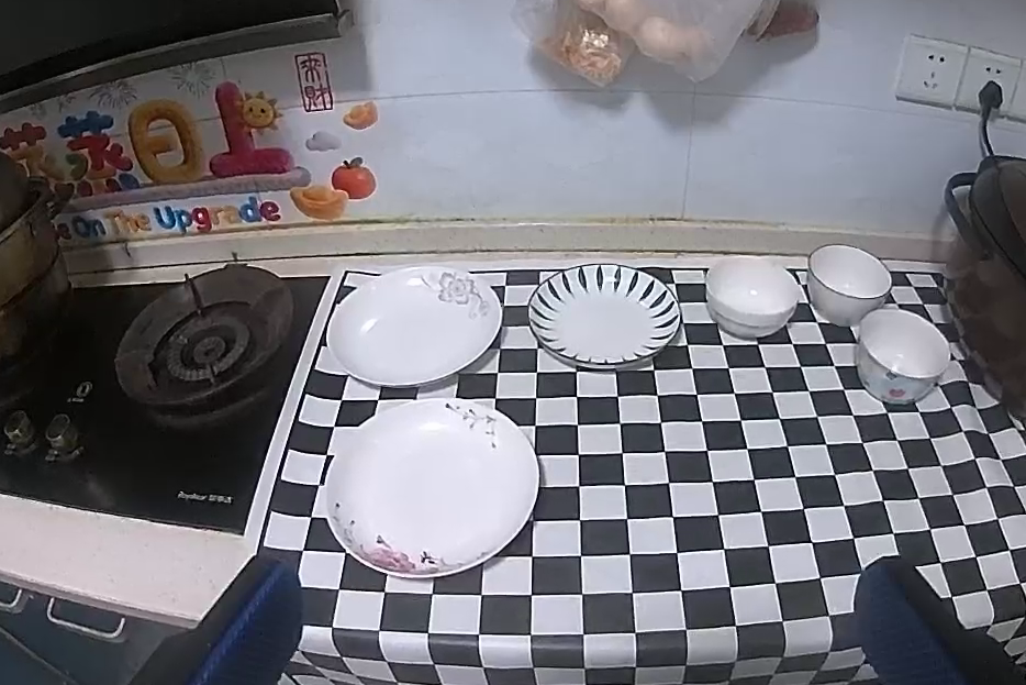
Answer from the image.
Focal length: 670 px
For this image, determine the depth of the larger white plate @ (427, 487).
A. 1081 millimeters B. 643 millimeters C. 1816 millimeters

B. 643 millimeters

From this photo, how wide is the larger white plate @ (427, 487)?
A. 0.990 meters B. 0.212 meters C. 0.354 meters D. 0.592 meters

B. 0.212 meters

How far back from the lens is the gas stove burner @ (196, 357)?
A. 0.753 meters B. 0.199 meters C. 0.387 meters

A. 0.753 meters

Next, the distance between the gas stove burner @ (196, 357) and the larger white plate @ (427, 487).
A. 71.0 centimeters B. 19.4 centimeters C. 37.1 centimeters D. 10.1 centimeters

C. 37.1 centimeters

